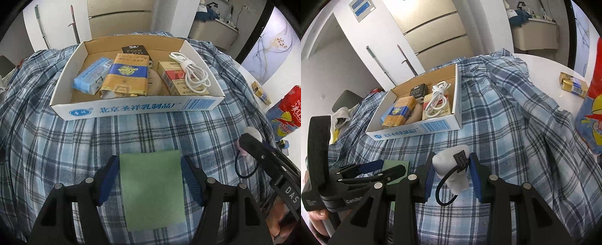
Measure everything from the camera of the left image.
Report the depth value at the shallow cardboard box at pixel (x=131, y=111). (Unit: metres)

The camera is 0.145 m from the shallow cardboard box at pixel (x=131, y=111).

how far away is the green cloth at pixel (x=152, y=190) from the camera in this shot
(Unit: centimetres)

Its depth is about 11.6 cm.

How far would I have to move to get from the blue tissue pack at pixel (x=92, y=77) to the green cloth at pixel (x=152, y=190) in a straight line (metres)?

Roughly 0.172 m.

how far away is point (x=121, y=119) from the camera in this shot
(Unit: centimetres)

That's 15.2 cm.

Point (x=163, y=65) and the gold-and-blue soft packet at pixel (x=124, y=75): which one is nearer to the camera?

Pretty sure it's the gold-and-blue soft packet at pixel (x=124, y=75).

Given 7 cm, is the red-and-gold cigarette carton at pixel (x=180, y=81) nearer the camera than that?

no

